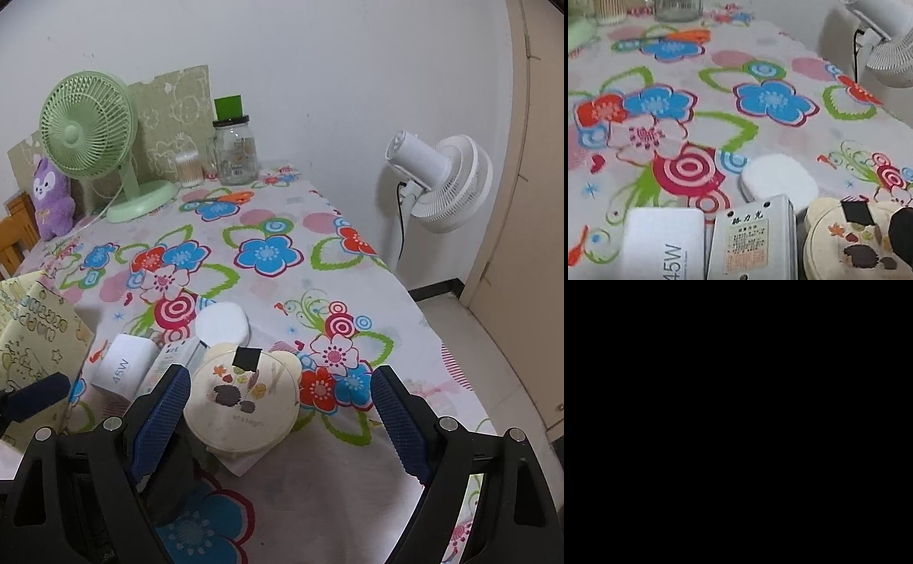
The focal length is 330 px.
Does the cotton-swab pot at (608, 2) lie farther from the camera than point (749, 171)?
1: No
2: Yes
2
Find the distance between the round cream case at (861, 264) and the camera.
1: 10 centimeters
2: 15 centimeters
2
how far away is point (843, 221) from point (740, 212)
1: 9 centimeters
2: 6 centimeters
2
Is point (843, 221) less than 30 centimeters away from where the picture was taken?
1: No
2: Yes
2
